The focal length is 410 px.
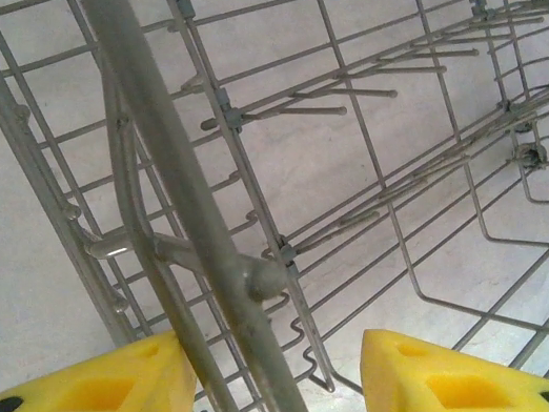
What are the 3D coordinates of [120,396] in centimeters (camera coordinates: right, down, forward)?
(-2.6, 3.3, 7.1)

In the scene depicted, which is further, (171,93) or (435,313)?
(435,313)

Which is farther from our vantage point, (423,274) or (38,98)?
(423,274)

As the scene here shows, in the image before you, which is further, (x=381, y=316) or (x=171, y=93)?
(x=381, y=316)

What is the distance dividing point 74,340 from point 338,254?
210 millimetres

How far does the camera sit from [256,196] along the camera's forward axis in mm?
307

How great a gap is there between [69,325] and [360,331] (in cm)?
23.5

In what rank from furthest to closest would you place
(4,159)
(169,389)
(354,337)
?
(354,337) > (4,159) > (169,389)

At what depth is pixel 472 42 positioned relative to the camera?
44.3 centimetres

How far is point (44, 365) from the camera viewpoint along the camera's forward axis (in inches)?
9.59

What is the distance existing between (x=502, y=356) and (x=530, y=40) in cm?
39.4

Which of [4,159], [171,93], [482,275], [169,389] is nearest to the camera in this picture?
[169,389]

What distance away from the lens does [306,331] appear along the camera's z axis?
0.33 m

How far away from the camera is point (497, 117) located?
0.48 metres

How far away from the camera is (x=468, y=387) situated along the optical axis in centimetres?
7.1

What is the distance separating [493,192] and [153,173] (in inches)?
15.41

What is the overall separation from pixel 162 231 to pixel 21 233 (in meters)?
0.08

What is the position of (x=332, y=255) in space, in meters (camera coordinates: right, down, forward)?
(0.050, 0.042, 0.354)

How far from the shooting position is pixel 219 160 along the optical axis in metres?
0.30

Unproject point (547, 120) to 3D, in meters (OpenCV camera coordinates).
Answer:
(0.359, -0.113, 0.535)

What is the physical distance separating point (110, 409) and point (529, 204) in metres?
0.56

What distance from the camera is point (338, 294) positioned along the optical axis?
0.35 meters

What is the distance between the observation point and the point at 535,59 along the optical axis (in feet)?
1.71
